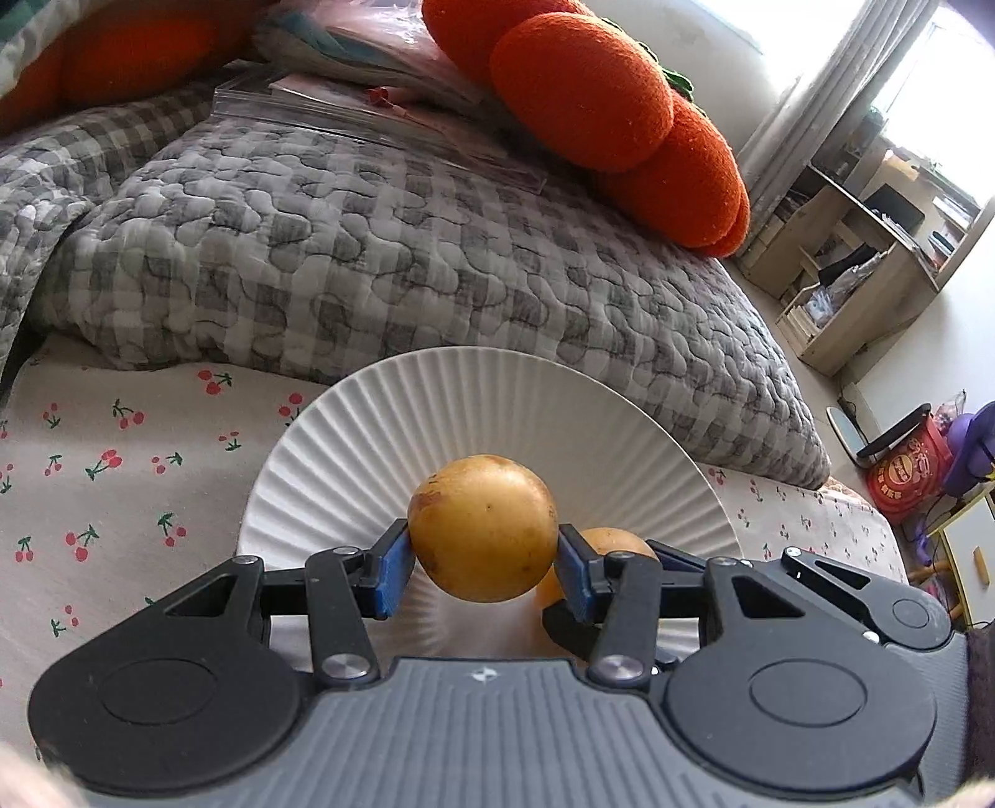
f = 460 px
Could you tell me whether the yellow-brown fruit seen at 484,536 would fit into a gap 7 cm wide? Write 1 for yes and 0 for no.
1
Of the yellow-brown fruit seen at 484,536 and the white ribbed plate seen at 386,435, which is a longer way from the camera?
The white ribbed plate.
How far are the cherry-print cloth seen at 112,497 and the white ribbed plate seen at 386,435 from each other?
12.1 cm.
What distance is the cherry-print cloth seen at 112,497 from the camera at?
14.2 cm.
